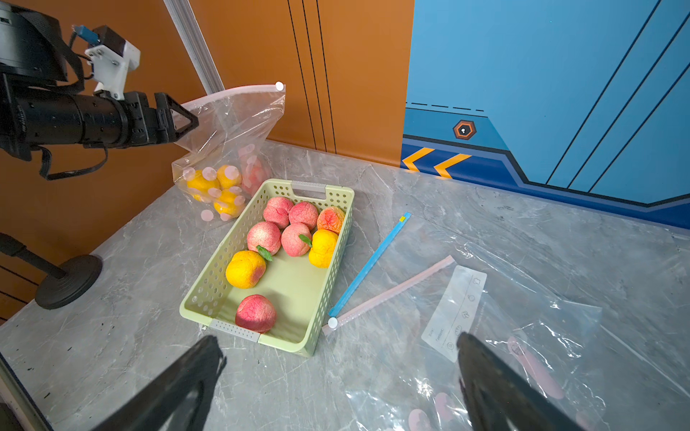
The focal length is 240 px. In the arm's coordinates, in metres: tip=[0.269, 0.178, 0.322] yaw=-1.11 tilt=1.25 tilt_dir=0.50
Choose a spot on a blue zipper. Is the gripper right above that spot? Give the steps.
Blue zipper: at (369, 266)
Going straight down, the gripper lands: below the picture
Offset right in the picture ≈ 0.020 m
Offset up in the picture ≈ 0.225 m
Picture right, in the arm's axes = (cos(yaw), sin(yaw)) = (cos(-1.11), sin(-1.11)) = (0.445, -0.896)
Picture up, in the arm's axes = (-sin(yaw), cos(yaw)) = (0.896, 0.445)
Move = offset right × picture right + offset up × picture up = 0.020 × (0.445, -0.896) + 0.225 × (0.896, 0.445) = (0.210, 0.082) m
Target = tip + move = (0.269, 0.178) + (0.210, 0.082) = (0.479, 0.260) m
Length of the move = √(0.210² + 0.082²) = 0.225 m
Lined up (within 0.02 m)? 0.225 ≥ 0.02, so no
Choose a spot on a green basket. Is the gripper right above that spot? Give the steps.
Green basket: at (283, 344)
Going straight down, the gripper lands: below the picture
Offset right in the picture ≈ -0.099 m
Offset up in the picture ≈ 0.073 m
Picture right, in the arm's axes = (cos(yaw), sin(yaw)) = (cos(-1.11), sin(-1.11)) = (0.445, -0.896)
Picture up, in the arm's axes = (-sin(yaw), cos(yaw)) = (0.896, 0.445)
Move = offset right × picture right + offset up × picture up = -0.099 × (0.445, -0.896) + 0.073 × (0.896, 0.445) = (0.021, 0.121) m
Target = tip + move = (0.269, 0.178) + (0.021, 0.121) = (0.290, 0.299) m
Length of the move = √(0.021² + 0.121²) = 0.123 m
Lined up (within 0.02 m)? 0.123 ≥ 0.02, so no
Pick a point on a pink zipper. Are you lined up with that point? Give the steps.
Pink zipper: at (391, 290)
Going straight down, the gripper lands: below the picture
Offset right in the picture ≈ 0.056 m
Offset up in the picture ≈ 0.178 m
Picture right, in the arm's axes = (cos(yaw), sin(yaw)) = (cos(-1.11), sin(-1.11)) = (0.445, -0.896)
Picture up, in the arm's axes = (-sin(yaw), cos(yaw)) = (0.896, 0.445)
Move = offset right × picture right + offset up × picture up = 0.056 × (0.445, -0.896) + 0.178 × (0.896, 0.445) = (0.184, 0.029) m
Target = tip + move = (0.269, 0.178) + (0.184, 0.029) = (0.453, 0.207) m
Length of the move = √(0.184² + 0.029²) = 0.186 m
Lined up (within 0.02 m)? 0.186 ≥ 0.02, so no
